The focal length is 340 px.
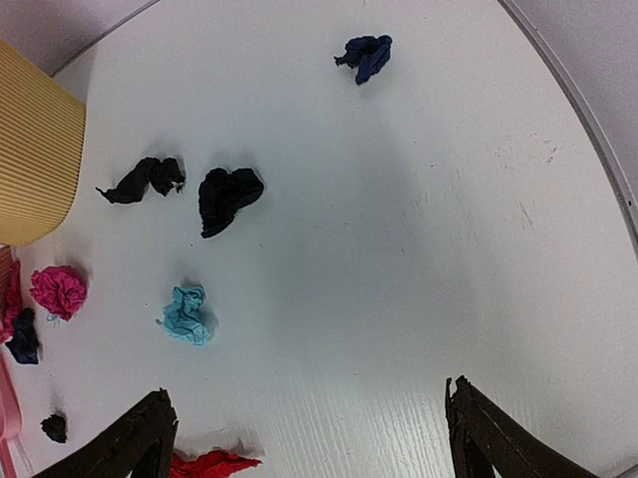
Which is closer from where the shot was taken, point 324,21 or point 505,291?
point 505,291

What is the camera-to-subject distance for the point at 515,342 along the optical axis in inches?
8.31

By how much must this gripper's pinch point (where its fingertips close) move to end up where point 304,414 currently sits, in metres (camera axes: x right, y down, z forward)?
(-0.005, 0.082, 0.145)

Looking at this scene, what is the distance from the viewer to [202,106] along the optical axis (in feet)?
1.037

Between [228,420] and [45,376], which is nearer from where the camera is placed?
[228,420]

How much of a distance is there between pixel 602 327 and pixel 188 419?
1.154ft

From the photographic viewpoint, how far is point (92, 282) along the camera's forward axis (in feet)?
1.030

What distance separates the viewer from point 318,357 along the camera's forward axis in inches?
9.64

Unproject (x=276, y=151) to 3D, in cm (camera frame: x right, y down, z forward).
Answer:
(-3.0, -7.5, 28.4)

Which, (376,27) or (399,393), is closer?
(399,393)

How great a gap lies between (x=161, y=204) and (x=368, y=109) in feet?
0.683

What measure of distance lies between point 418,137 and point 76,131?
397 millimetres

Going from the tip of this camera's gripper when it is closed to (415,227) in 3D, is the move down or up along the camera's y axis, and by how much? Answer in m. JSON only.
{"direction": "up", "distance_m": 0.061}

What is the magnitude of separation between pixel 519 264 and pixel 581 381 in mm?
110

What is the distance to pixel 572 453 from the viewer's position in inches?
7.04

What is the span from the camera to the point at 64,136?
1.069ft

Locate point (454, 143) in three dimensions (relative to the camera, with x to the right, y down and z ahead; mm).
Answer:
(112, -76, 248)

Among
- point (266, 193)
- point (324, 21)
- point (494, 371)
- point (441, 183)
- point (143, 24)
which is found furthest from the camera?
point (143, 24)

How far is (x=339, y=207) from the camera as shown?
0.262 m

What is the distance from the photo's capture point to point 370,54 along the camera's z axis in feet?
0.832

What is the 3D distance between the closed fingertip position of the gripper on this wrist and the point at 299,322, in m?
0.160

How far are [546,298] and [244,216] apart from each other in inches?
9.75

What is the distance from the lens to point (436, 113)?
10.09 inches

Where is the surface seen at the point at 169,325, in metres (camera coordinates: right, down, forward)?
(-0.111, 0.067, 0.248)

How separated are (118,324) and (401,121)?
321mm

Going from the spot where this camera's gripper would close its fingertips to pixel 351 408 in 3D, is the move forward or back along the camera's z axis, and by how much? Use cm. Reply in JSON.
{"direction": "forward", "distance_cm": 13.8}

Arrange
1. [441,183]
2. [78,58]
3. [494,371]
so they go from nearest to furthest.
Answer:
[494,371] → [441,183] → [78,58]
